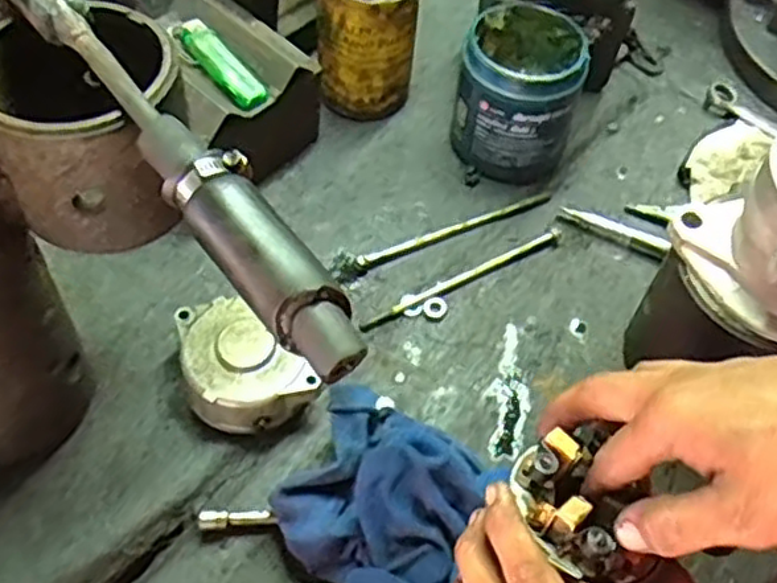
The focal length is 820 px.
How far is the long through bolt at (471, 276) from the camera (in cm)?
58.2
